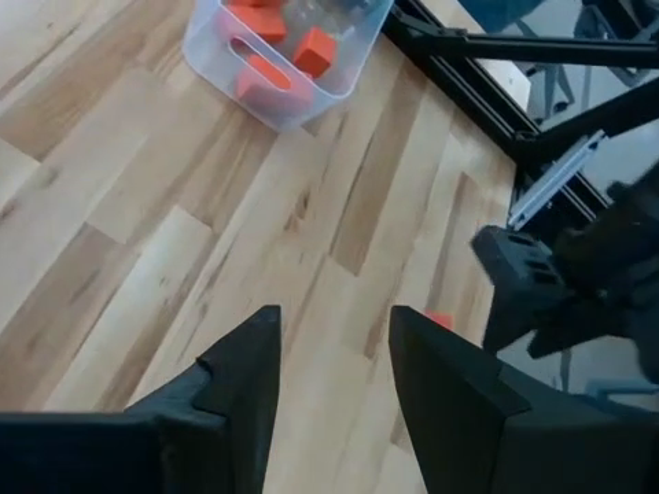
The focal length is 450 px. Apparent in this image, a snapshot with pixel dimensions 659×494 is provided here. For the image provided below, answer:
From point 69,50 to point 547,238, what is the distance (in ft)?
2.244

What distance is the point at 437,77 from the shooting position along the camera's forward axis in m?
0.572

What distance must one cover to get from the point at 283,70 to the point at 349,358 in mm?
246

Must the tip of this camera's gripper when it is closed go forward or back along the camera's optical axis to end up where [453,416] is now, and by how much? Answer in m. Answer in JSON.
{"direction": "back", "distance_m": 0.034}

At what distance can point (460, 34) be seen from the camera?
532mm

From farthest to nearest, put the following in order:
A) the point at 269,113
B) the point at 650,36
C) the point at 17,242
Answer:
the point at 650,36
the point at 269,113
the point at 17,242

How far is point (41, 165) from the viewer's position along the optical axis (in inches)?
11.39

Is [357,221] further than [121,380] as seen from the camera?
Yes

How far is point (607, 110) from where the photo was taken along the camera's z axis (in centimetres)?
54.5

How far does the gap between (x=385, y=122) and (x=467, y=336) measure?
9.94 inches

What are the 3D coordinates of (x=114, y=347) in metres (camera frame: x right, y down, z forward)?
(-0.144, 0.068, 0.288)

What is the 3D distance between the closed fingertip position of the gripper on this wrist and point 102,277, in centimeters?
24.4

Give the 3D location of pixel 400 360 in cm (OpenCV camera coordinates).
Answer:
(1.5, 2.5, 9.9)

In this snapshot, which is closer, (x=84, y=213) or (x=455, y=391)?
(x=455, y=391)

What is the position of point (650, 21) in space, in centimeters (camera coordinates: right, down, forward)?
(142.0, -100.3, 206.0)

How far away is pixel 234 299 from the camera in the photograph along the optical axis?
1.136 feet

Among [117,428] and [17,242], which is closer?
[117,428]

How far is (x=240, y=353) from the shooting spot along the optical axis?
7.7cm

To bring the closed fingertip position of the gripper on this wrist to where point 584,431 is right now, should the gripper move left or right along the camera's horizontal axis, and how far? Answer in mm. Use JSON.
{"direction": "right", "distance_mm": 24}

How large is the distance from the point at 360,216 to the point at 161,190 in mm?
195

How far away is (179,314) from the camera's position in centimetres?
31.8

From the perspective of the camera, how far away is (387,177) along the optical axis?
48.3 cm

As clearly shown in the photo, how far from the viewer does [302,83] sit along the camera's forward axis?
1.140 ft

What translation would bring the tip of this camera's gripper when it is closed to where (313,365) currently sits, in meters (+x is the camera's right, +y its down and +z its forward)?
(-0.017, 0.080, 0.263)

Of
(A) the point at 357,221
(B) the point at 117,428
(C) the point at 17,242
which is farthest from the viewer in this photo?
(A) the point at 357,221

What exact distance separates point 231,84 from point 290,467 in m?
0.316

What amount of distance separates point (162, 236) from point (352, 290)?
0.178 metres
